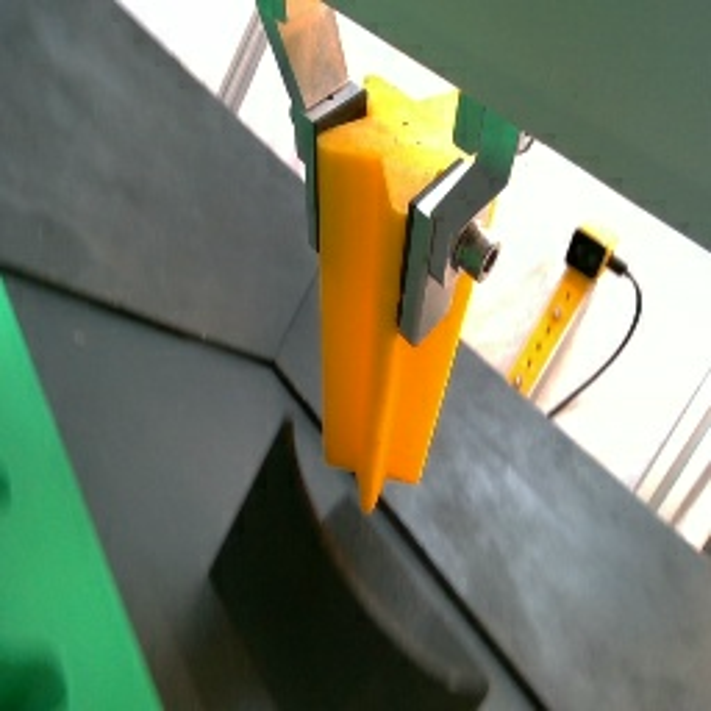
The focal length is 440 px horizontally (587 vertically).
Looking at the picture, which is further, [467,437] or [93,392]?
[467,437]

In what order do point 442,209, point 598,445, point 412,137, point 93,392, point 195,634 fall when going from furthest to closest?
1. point 598,445
2. point 93,392
3. point 195,634
4. point 412,137
5. point 442,209

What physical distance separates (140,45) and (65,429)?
296 millimetres

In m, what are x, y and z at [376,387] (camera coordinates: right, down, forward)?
(0.011, 0.008, 0.161)

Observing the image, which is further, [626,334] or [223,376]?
[626,334]

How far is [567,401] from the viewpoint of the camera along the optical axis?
558mm

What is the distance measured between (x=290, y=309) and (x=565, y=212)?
1.268 ft

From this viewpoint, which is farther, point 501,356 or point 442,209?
point 501,356

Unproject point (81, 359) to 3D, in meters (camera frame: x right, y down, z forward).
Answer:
(-0.173, 0.000, 0.282)

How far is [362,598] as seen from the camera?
6.91 inches

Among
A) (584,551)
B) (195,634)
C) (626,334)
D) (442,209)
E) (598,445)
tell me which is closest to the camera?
(442,209)

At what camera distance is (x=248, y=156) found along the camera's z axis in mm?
505

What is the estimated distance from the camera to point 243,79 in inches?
37.25

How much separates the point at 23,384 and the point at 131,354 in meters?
0.188

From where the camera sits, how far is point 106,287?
34.5 centimetres

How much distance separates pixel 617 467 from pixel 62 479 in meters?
0.574

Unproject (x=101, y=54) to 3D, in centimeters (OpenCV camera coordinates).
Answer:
(-20.5, -19.1, 35.9)

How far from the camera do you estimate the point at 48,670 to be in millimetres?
95

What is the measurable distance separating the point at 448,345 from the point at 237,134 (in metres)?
0.413

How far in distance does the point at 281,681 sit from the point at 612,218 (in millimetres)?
585

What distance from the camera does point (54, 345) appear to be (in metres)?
0.272

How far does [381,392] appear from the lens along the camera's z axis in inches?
6.37

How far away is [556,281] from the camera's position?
1.924 feet
